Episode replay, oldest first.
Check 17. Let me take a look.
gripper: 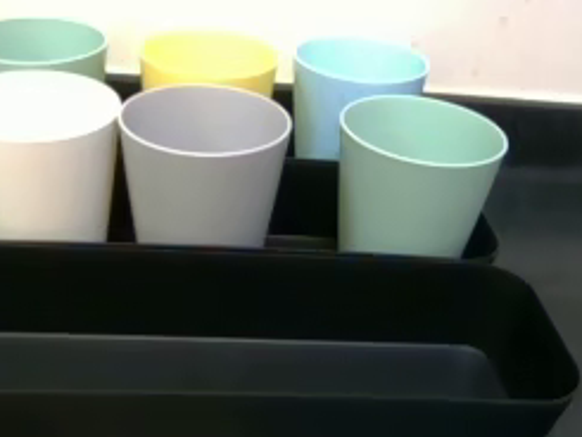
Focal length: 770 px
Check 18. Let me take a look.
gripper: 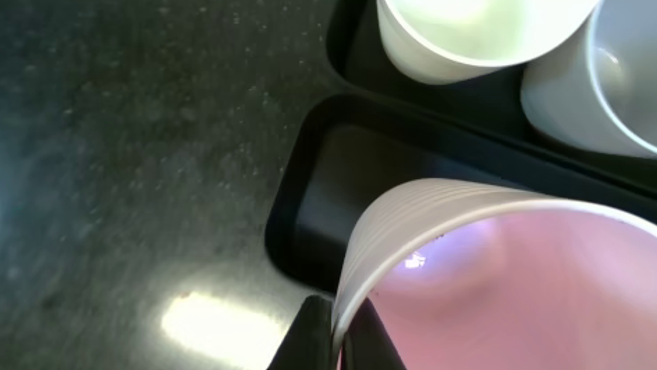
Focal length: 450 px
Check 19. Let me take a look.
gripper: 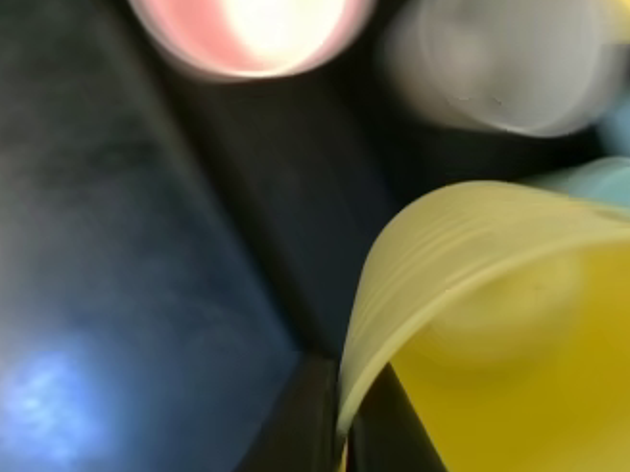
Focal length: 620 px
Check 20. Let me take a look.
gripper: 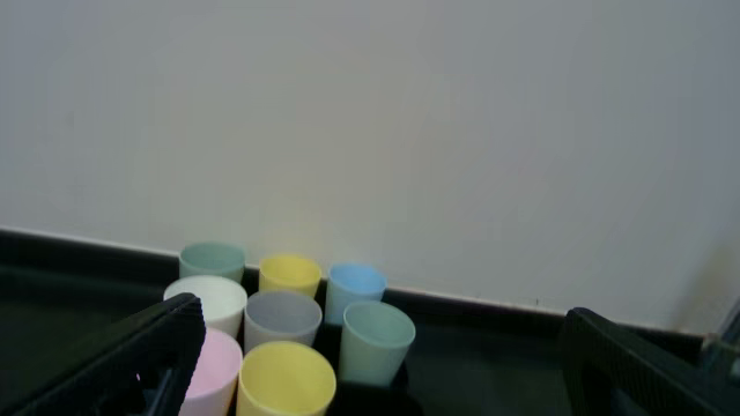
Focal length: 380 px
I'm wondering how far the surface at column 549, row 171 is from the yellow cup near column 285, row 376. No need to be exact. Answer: around 436 mm
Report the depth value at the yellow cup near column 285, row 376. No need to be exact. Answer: around 333 mm
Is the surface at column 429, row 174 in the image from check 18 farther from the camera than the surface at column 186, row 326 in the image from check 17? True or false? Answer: false
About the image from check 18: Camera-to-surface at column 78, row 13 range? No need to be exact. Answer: around 240 mm
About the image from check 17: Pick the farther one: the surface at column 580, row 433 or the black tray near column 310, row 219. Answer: the black tray near column 310, row 219
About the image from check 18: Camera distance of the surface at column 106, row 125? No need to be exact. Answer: around 238 mm
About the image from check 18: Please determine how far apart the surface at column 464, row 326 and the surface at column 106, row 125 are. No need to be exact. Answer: around 203 mm
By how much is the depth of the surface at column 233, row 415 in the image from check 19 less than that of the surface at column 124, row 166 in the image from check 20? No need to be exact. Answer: 192 mm
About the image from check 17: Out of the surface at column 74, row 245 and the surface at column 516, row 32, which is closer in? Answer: the surface at column 74, row 245
